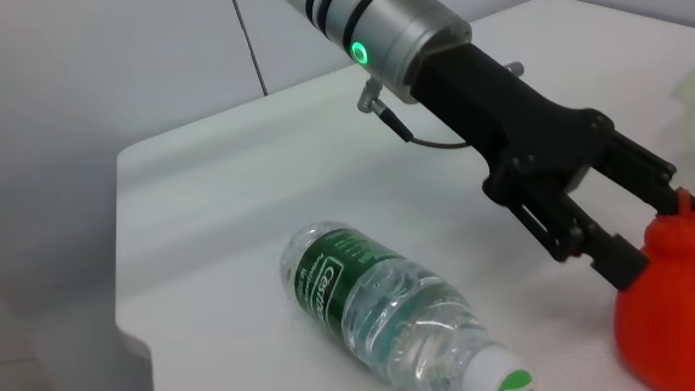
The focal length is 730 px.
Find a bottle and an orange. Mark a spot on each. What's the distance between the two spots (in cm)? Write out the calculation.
Bottle: at (405, 314), depth ≈ 37.2 cm
Orange: at (665, 321), depth ≈ 33.2 cm
Gap in the image plane ≈ 11.2 cm
Depth gap = 37.2 − 33.2 = 4.0 cm
Straight-line distance = √(gap in the image plane² + depth gap²) = √(11.2² + 4.0²) = 11.9 cm
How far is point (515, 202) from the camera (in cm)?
36.4
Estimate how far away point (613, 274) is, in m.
0.340
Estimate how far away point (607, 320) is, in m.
0.406
